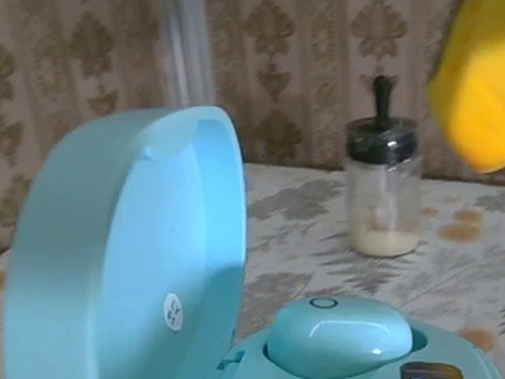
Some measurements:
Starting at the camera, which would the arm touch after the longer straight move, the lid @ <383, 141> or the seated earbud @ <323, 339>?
the lid

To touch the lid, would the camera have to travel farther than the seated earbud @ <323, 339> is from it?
yes

